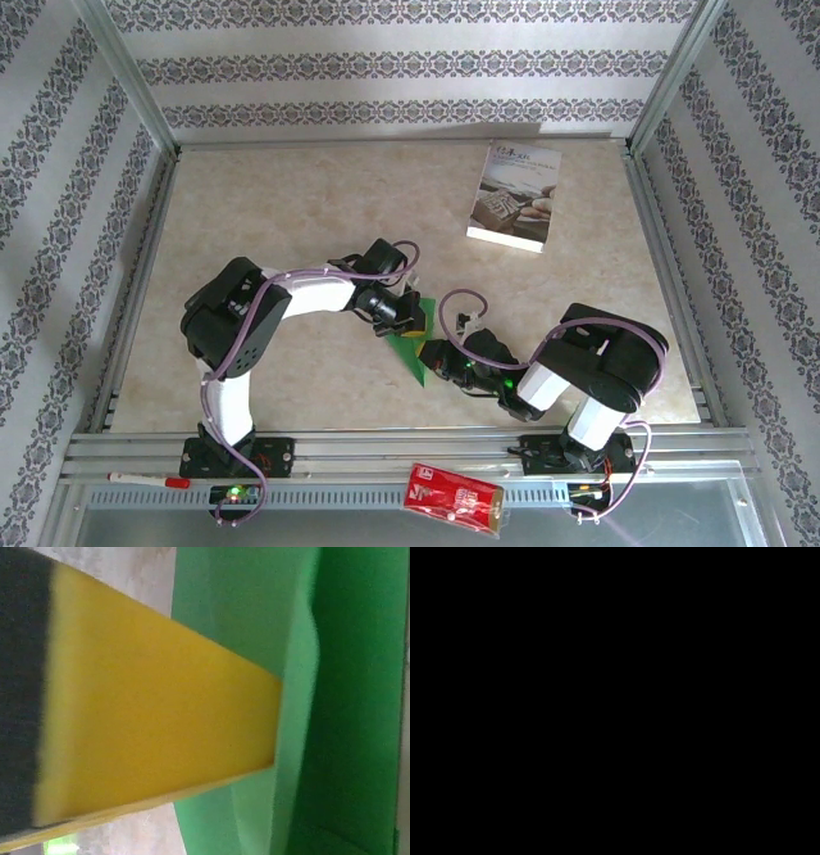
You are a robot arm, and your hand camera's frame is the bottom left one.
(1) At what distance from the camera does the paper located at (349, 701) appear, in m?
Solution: 0.084 meters.
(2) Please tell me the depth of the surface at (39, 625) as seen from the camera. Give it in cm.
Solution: 6.5 centimeters.
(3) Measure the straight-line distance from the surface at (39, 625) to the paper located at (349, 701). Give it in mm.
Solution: 53 millimeters.
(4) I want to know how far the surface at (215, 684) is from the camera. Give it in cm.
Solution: 7.1 centimeters.
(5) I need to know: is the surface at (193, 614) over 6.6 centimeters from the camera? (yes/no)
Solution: Yes.
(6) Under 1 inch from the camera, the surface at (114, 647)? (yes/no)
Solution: No.
